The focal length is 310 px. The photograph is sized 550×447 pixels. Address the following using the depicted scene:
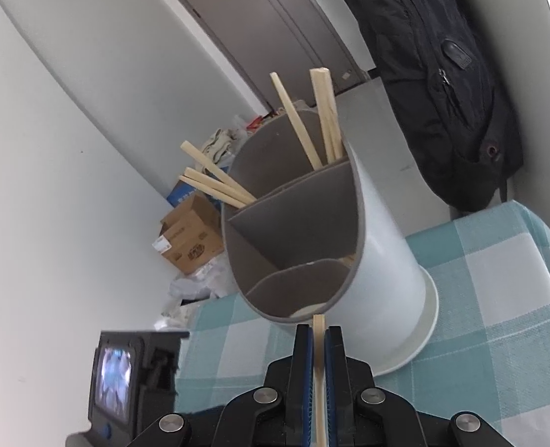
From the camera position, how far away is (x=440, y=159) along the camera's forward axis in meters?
0.38

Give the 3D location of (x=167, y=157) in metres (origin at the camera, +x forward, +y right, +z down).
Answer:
(1.554, -0.585, -0.360)

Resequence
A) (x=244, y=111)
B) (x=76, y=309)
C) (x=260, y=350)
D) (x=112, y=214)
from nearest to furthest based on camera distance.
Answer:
(x=260, y=350) → (x=76, y=309) → (x=112, y=214) → (x=244, y=111)

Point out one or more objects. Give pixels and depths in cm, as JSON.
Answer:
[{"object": "holder", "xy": [385, 258], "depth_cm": 16.0}]

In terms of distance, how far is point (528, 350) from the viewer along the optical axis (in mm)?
136

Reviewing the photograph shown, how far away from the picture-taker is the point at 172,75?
1.78m

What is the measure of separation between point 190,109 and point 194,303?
1.25 meters

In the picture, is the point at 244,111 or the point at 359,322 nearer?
the point at 359,322

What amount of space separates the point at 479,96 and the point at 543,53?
0.14 m

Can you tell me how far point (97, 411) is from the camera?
15.4 cm

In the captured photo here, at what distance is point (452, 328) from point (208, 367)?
28.0 cm

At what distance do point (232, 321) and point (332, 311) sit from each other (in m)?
0.24

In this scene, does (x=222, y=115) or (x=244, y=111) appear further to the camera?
(x=244, y=111)

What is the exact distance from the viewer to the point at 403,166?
1083 millimetres

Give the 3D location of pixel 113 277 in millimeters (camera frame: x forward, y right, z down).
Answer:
(1070, -642, 191)

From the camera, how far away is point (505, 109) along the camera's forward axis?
0.969 ft

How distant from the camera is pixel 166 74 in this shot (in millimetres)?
1731

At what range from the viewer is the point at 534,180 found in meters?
0.32
